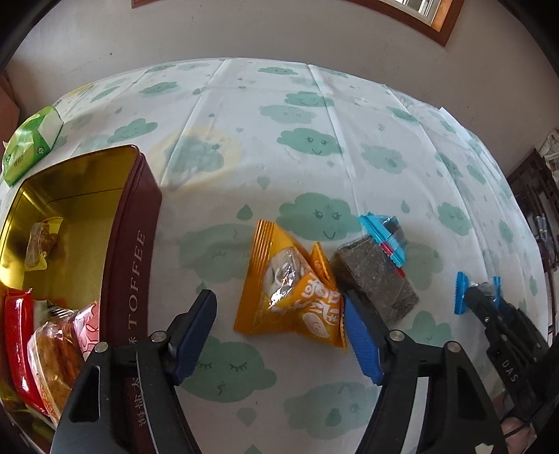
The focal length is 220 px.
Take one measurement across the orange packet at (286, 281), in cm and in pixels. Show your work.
Real size: about 5.1 cm
Opposite edges: (246, 276), (338, 289)
Size in the image = sqrt((338 - 246)^2 + (289 - 276)^2) = 93 px
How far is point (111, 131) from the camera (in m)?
0.188
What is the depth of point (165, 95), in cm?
22.8
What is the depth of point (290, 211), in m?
0.164
